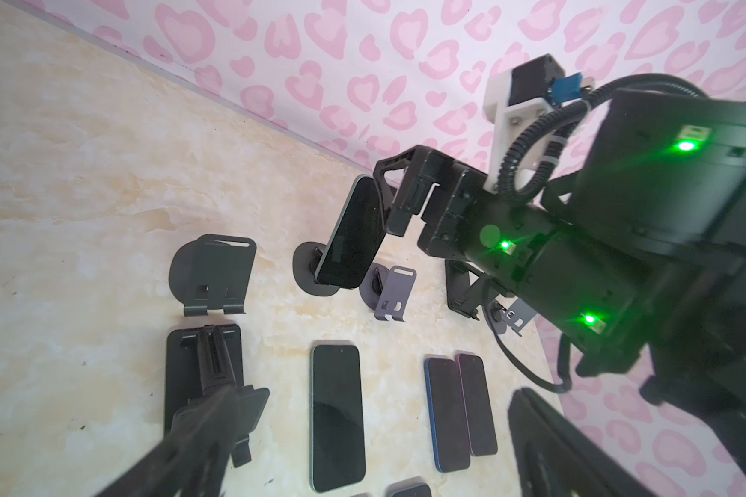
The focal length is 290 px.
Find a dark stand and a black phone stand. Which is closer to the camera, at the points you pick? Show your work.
Dark stand: at (209, 276), depth ≈ 29.7 cm
Black phone stand: at (385, 287), depth ≈ 44.3 cm
Compare the depths: 29.7 < 44.3
Closer to the camera: dark stand
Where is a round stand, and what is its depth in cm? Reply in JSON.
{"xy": [303, 255], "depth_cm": 43.3}
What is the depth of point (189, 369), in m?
0.29
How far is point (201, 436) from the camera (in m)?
0.07
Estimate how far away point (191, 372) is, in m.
0.29
